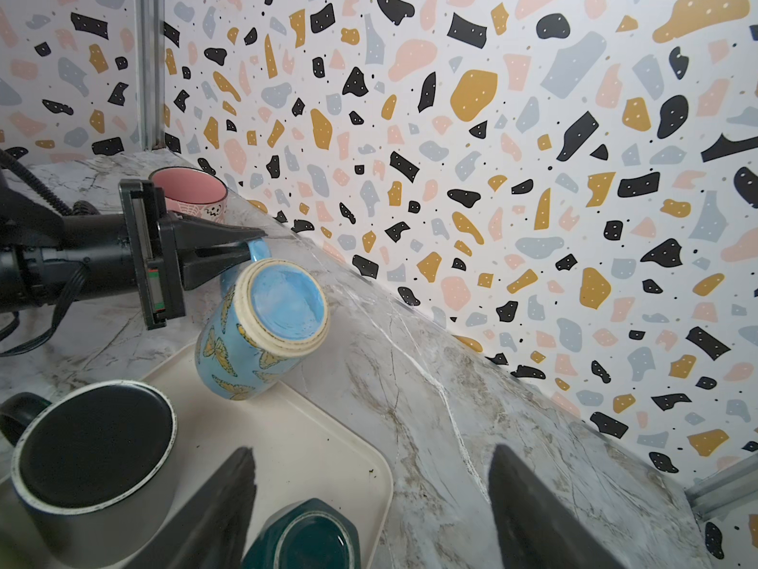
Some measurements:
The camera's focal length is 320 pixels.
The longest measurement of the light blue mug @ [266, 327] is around 12 cm.
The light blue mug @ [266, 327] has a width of 7 cm.
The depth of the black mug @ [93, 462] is 19 cm.
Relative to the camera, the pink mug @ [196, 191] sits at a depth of 44 cm.
